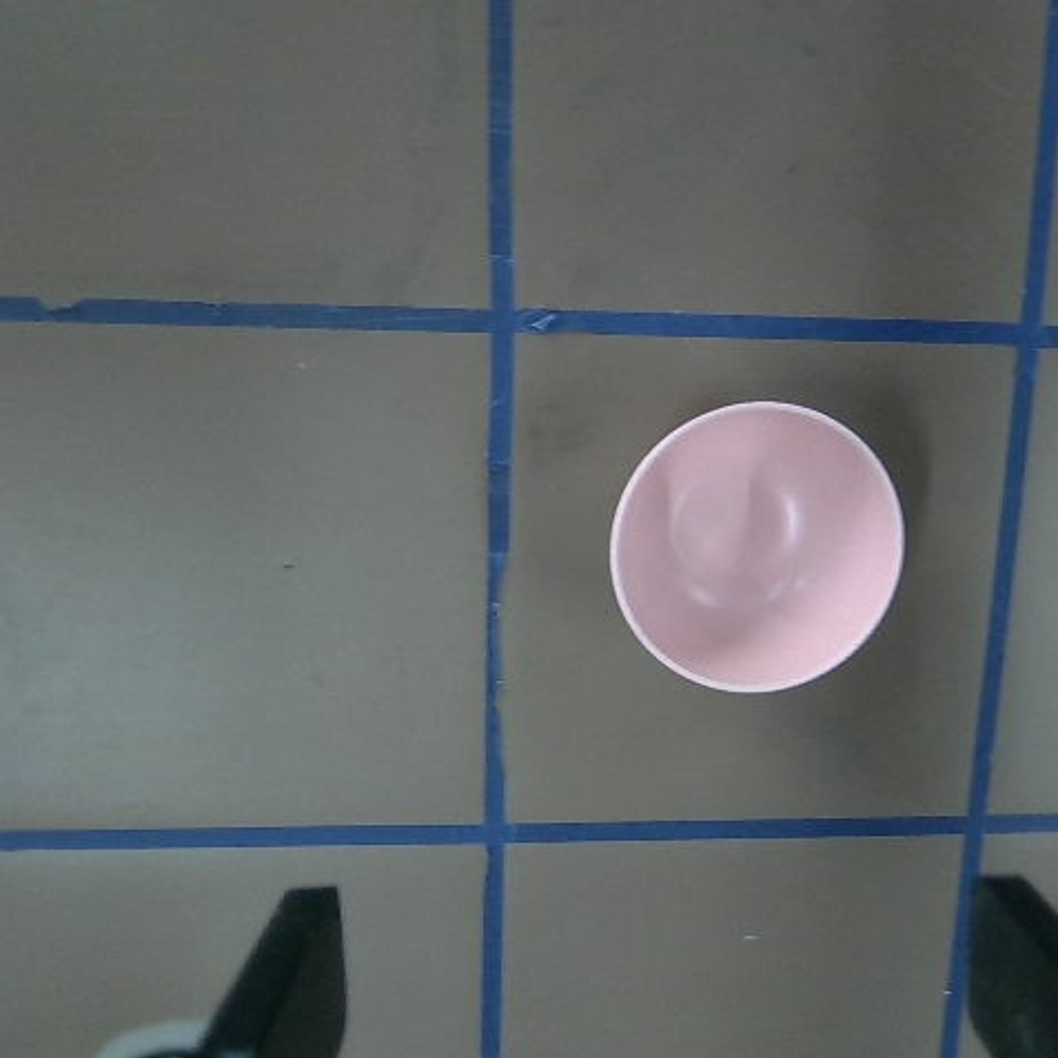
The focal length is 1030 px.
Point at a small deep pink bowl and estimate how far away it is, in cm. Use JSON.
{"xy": [757, 548], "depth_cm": 46.4}
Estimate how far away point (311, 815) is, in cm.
47.5
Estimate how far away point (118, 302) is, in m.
0.421
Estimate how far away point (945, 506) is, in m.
0.471
